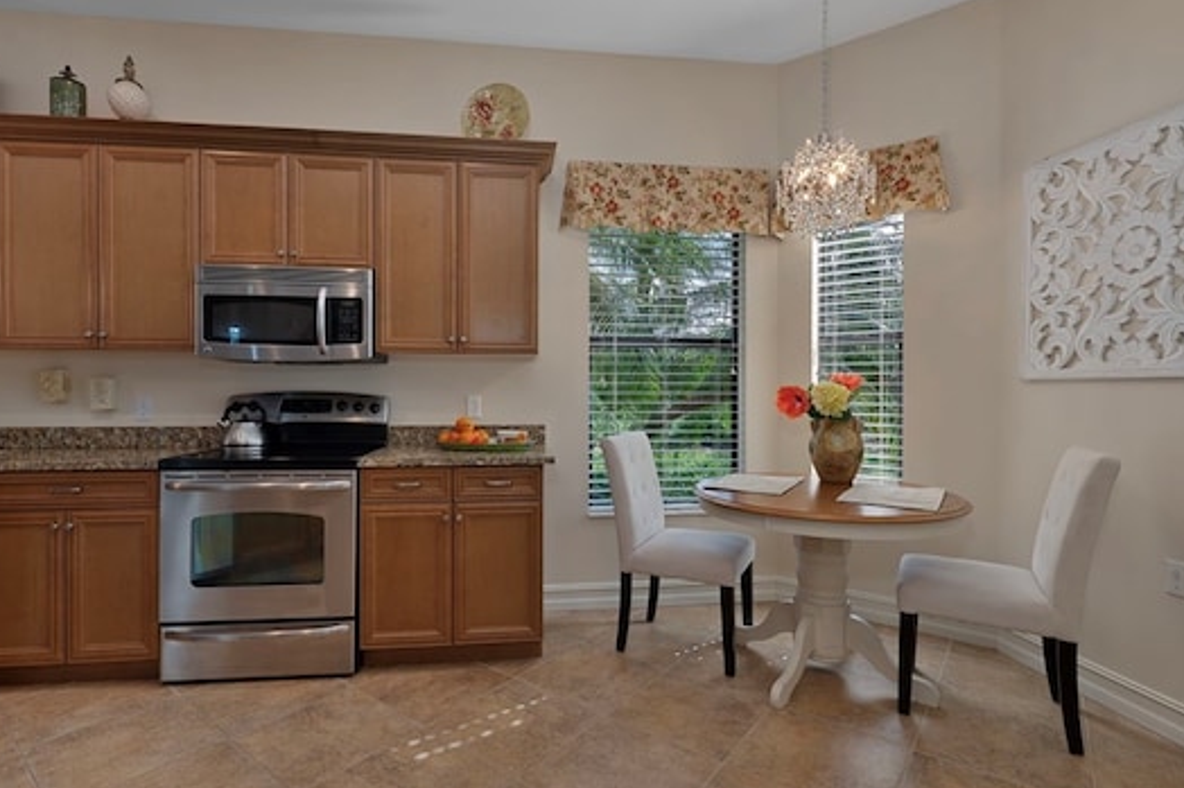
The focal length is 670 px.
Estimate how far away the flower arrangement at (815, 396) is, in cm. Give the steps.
Endpoints: (775, 395), (857, 395)
Actual size: about 33.6 cm
Size in the image = 857 - 775 = 82 px
Depth = focal length * actual size / size in the image = 670 * 33.6 / 82 = 274.5 cm
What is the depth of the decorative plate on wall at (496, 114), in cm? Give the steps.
Endpoints: (463, 111), (530, 111)
Actual size: about 35.6 cm
Size in the image = 530 - 463 = 67 px
Depth = focal length * actual size / size in the image = 670 * 35.6 / 67 = 356.0 cm
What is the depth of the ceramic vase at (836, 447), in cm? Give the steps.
Endpoints: (837, 418), (837, 487)
Actual size: about 28.6 cm
Size in the image = 487 - 418 = 69 px
Depth = focal length * actual size / size in the image = 670 * 28.6 / 69 = 277.7 cm
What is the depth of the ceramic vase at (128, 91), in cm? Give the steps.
Endpoints: (124, 58), (148, 118)
Actual size: about 29.3 cm
Size in the image = sqrt((148 - 124)^2 + (118 - 58)^2) = 65 px
Depth = focal length * actual size / size in the image = 670 * 29.3 / 65 = 302.0 cm
